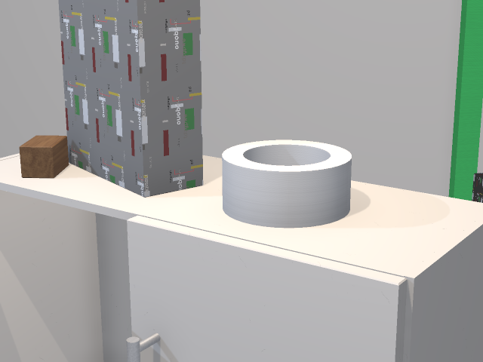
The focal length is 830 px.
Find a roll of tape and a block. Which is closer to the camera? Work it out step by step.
Roll of tape: pixel (286, 185), depth ≈ 66.9 cm
Block: pixel (44, 156), depth ≈ 82.1 cm
Depths: 66.9 < 82.1
Answer: roll of tape
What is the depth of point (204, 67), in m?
4.015
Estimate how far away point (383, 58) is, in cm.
377.5
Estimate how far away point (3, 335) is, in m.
0.938
